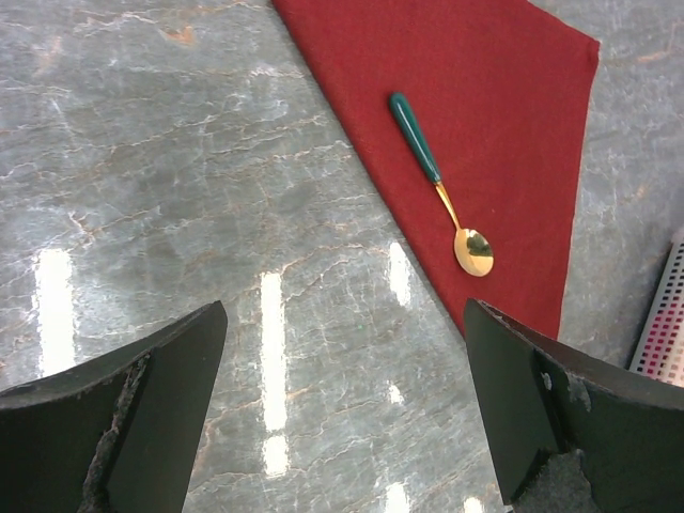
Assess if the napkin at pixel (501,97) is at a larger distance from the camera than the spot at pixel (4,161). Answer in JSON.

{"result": true}

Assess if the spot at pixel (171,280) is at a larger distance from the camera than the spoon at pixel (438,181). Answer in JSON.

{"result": false}

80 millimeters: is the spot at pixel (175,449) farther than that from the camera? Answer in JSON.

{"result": true}

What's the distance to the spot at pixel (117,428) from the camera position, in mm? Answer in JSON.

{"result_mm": 79}

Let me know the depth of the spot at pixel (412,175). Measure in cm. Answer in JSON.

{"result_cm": 36.4}

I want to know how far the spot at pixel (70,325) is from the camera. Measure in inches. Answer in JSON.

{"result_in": 10.0}

